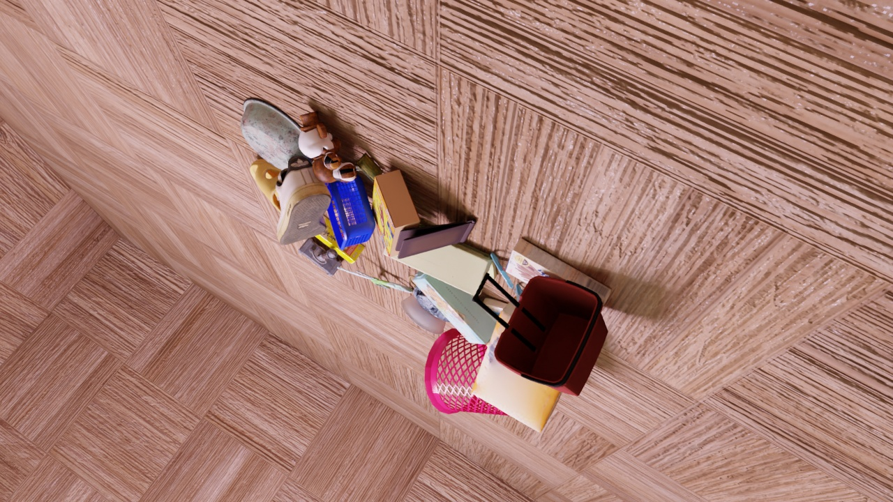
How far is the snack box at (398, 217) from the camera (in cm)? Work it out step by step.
Opposite edges: (374, 177), (398, 254)
Real size across the line of sight ≈ 12.7 cm
Size in the image = √((398 - 374)² + (254 - 177)²) = 81 px
Focal length ≈ 640 px
Depth = focal length × real size / size in the image = 640 × 12.7 / 81 = 100.3 cm
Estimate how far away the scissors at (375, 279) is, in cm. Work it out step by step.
Opposite edges: (337, 269), (412, 292)
Real size across the line of sight ≈ 16.9 cm
Size in the image = √((412 - 337)² + (292 - 269)²) = 78 px
Depth = focal length × real size / size in the image = 640 × 16.9 / 78 = 138.7 cm
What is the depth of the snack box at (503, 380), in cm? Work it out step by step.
Opposite edges: (514, 308), (472, 388)
Real size across the line of sight ≈ 15.7 cm
Size in the image = √((514 - 472)² + (388 - 308)²) = 90 px
Depth = focal length × real size / size in the image = 640 × 15.7 / 90 = 111.6 cm
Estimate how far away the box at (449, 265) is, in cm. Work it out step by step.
Opposite edges: (392, 256), (474, 293)
Real size across the line of sight ≈ 15.1 cm
Size in the image = √((474 - 392)² + (293 - 256)²) = 90 px
Depth = focal length × real size / size in the image = 640 × 15.1 / 90 = 107.4 cm
